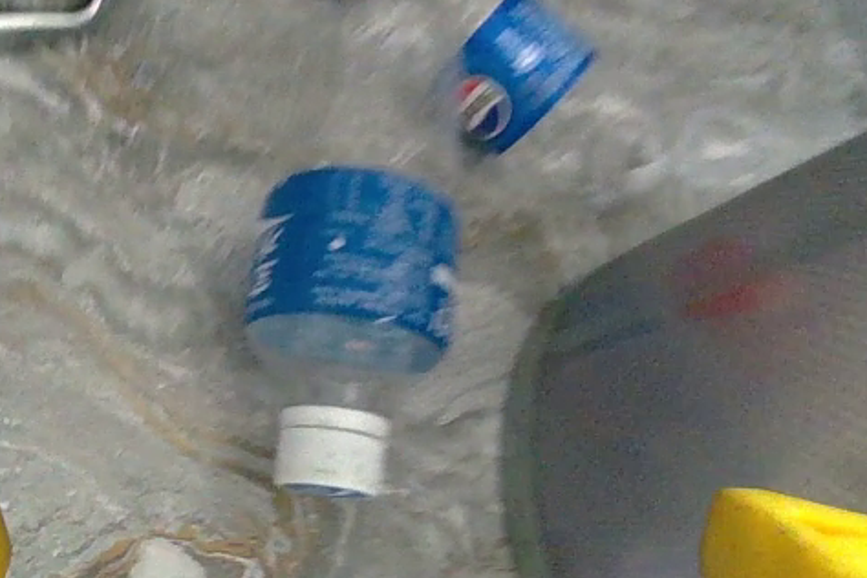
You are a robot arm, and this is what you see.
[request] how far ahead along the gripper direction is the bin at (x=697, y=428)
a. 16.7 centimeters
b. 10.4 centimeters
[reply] b
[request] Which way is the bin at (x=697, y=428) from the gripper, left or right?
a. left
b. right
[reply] b
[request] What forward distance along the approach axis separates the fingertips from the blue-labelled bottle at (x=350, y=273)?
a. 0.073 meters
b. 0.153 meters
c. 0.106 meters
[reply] c
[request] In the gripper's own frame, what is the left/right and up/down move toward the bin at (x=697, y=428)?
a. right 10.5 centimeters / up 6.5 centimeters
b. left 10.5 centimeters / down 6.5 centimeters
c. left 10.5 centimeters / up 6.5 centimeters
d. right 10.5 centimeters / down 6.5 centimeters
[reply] d
